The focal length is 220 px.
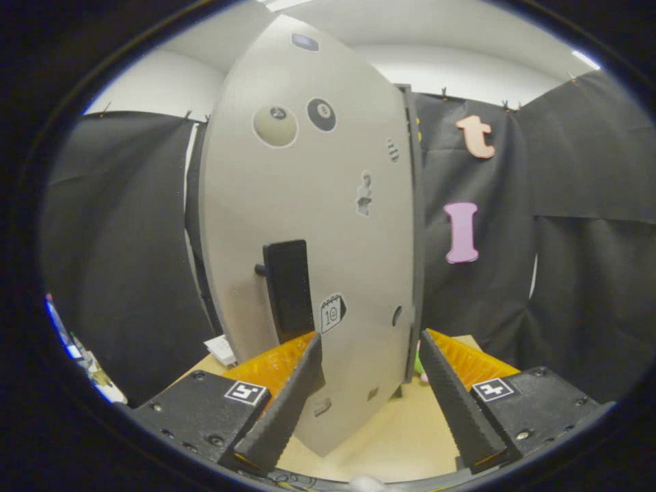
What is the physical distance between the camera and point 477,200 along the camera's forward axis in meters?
0.763

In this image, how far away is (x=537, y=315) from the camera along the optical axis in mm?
611

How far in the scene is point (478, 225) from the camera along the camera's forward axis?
77.6cm

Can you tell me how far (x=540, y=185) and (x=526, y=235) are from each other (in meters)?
0.284

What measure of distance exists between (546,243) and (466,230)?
41.4 centimetres

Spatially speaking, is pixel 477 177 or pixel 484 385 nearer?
pixel 484 385

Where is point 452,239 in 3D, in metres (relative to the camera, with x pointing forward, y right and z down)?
(0.823, 0.519, -0.033)

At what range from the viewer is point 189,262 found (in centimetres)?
97.3

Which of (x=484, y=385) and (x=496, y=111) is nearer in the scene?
(x=484, y=385)

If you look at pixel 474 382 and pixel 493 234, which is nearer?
pixel 474 382

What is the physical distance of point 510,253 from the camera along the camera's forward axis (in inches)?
28.70

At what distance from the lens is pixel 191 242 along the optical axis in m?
0.978

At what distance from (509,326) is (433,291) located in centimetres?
50.0

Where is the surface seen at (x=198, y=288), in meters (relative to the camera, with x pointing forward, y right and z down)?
(1.005, -0.702, 0.248)

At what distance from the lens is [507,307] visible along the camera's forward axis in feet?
2.442

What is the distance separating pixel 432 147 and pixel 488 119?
0.393 meters

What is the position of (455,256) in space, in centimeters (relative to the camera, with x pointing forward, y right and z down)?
(82.5, 53.9, 5.2)

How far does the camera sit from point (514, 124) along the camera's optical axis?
0.604 m

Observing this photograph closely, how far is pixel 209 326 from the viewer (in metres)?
1.017

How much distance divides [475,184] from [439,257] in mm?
415

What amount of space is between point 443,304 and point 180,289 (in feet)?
4.161
